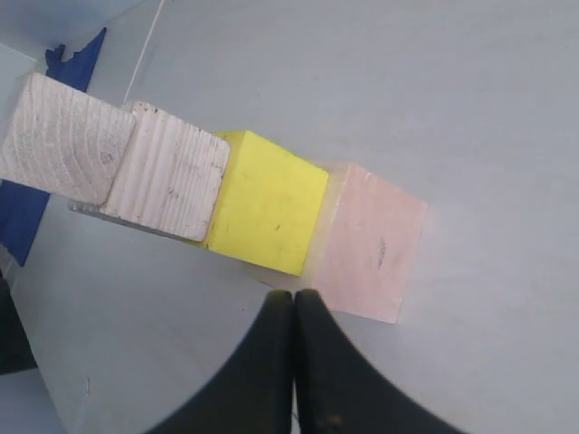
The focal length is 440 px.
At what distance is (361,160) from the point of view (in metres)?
0.346

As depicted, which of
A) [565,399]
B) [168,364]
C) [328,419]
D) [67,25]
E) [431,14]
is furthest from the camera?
[67,25]

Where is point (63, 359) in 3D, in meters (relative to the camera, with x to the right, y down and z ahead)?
(-0.326, 0.233, 0.656)

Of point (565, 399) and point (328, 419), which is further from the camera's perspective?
point (565, 399)

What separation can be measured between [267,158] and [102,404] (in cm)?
45.9

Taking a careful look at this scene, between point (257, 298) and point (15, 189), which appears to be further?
point (15, 189)

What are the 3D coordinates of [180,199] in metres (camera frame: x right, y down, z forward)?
(-0.047, 0.000, 0.196)

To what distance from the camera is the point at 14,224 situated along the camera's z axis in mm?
1184

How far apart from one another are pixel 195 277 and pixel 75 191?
0.315 m

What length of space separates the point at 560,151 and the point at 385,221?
0.099 m

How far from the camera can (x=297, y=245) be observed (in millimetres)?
232

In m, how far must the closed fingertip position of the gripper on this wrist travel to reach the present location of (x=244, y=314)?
0.283

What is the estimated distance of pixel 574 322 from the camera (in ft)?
0.702

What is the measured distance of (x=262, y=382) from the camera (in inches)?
2.94

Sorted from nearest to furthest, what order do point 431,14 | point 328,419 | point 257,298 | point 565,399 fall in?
point 328,419, point 565,399, point 431,14, point 257,298

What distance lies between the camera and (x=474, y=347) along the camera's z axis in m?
0.244

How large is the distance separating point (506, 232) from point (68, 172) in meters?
0.221

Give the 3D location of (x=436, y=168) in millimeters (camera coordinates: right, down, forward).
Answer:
(98, -21, 296)

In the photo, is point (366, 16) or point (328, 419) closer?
point (328, 419)

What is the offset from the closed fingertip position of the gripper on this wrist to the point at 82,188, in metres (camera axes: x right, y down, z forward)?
(-0.077, -0.038, 0.046)

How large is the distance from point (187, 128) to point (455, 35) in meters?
0.221

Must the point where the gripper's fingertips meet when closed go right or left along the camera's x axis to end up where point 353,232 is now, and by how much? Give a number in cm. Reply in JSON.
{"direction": "right", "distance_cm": 3.4}

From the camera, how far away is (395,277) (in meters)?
0.273

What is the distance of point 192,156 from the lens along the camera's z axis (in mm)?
197

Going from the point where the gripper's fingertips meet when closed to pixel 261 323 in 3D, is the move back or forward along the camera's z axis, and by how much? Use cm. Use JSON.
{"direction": "back", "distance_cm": 2.4}

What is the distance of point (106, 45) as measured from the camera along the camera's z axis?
1.053 m
